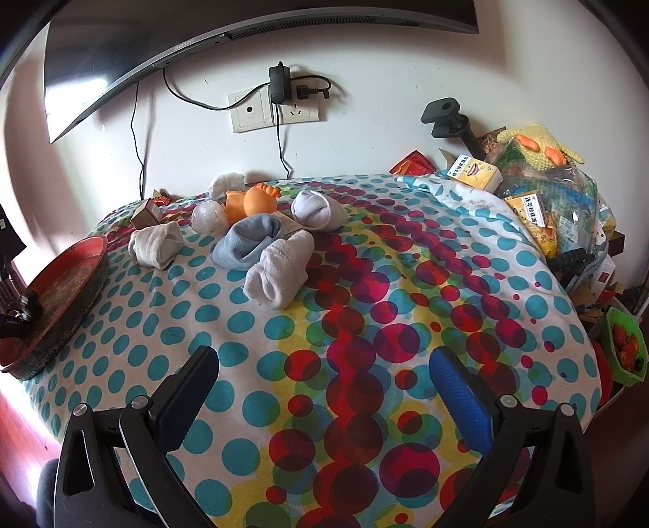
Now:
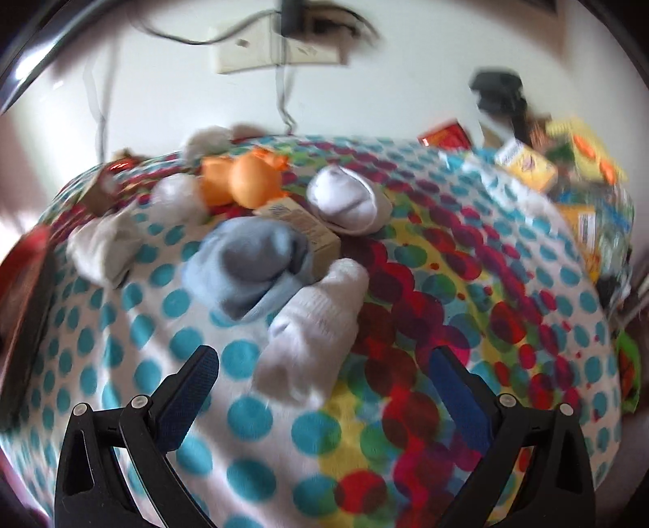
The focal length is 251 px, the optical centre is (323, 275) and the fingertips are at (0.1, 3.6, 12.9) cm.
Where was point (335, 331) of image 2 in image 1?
[287, 256]
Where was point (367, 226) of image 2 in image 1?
[325, 223]
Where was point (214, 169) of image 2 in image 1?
[233, 198]
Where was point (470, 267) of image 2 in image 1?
[405, 244]
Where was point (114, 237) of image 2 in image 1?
[165, 236]
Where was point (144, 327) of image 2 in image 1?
[182, 285]
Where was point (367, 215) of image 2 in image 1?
[325, 216]
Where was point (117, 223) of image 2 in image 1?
[168, 227]
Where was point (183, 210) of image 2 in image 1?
[212, 224]
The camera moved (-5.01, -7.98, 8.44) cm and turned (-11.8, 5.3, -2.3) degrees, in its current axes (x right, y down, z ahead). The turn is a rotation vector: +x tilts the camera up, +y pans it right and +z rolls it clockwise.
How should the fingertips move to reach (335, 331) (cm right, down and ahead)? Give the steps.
In image 1: (287, 256)
Lens distortion: small
Without the rotation = (287, 256) rotated by (11.8, -5.3, 2.3) degrees = (263, 200)
Disparity in y = 200 - 331 = -131 px
Pixels from centre = 200 - 275 = -75 px
Depth = (focal length * move down - pixels from centre * move ahead) / disparity = (251 * (-7.98) - (-75) * 8.44) / (-131) = (-2002.98 - (-633)) / (-131) = -1369.98 / (-131) = 10.5 cm
Right of the camera = (x - centre x) * depth / focal length = (335 - 323) * 10.5 / 251 = 0.5 cm
Down from the camera = (y - centre y) * depth / focal length = (331 - 275) * 10.5 / 251 = 2.3 cm
From the fingertips = (right, down, depth) - fingertips = (0.5, 2.3, 10.5) - (0.1, 3.6, 12.9) = (0.4, -1.3, -2.4) cm
Would closing now pinch that exact spot? no
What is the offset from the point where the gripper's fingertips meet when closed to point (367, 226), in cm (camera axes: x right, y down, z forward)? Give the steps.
In image 1: (325, 223)
Lens distortion: small
Without the rotation = (325, 223) rotated by (11.8, -5.3, 2.3) degrees = (304, 165)
Disparity in x = 304 - 367 = -63 px
Pixels from centre = 304 - 323 = -19 px
Depth = (focal length * move right - pixels from centre * move ahead) / disparity = (251 * (-5.01) - (-19) * 8.44) / (-63) = (-1257.51 - (-160.36)) / (-63) = -1097.15 / (-63) = 17.4 cm
Right of the camera = (x - centre x) * depth / focal length = (367 - 323) * 17.4 / 251 = 3.1 cm
Down from the camera = (y - centre y) * depth / focal length = (226 - 275) * 17.4 / 251 = -3.4 cm
From the fingertips = (right, down, depth) - fingertips = (3.1, -3.4, 17.4) - (0.1, 3.6, 12.9) = (3.0, -7.0, 4.5) cm
Would closing now pinch that exact spot? no
